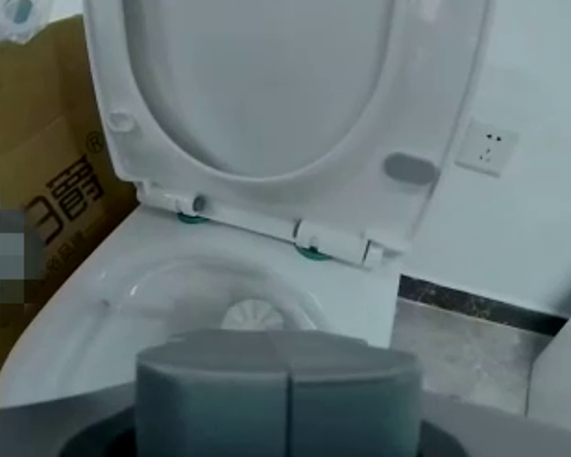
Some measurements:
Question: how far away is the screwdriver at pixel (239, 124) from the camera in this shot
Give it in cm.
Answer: No screwdriver visible

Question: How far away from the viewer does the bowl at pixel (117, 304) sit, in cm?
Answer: 32.5

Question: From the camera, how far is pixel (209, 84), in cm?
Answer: 23.8

